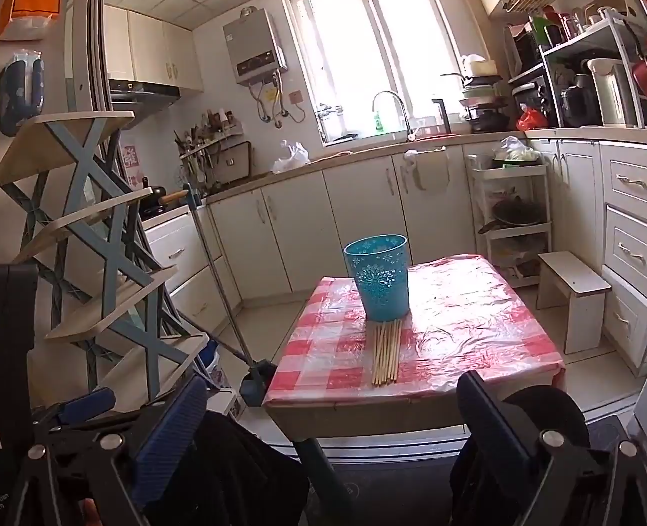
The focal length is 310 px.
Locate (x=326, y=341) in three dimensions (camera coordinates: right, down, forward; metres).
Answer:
(0.005, 0.159, 0.611)

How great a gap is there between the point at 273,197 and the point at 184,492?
62.14 inches

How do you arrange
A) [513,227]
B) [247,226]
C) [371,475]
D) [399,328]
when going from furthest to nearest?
[247,226] → [513,227] → [371,475] → [399,328]

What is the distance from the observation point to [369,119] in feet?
6.46

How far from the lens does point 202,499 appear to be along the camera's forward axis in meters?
0.23

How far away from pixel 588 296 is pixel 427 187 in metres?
0.88

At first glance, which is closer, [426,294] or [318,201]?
[426,294]

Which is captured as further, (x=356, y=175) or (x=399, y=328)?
(x=356, y=175)

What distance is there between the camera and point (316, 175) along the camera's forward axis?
1588 millimetres

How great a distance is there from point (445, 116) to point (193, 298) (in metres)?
1.84

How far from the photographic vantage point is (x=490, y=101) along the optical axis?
4.584 ft

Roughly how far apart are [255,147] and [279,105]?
14.16 inches

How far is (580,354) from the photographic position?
78.6cm

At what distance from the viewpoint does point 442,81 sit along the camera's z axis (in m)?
1.73

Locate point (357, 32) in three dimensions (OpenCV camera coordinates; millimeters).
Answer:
(228, -1679, 1750)

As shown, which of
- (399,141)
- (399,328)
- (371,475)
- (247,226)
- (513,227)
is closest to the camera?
(399,328)

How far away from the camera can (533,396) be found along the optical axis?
0.763ft

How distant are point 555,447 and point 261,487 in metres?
0.38

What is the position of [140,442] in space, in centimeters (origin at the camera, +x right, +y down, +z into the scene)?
(-5.3, 4.9, 6.5)

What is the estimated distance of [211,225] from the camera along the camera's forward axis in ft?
5.88

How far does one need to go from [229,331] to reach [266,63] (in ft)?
5.79

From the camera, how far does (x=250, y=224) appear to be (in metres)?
1.77

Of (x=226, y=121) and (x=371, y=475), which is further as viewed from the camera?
(x=226, y=121)
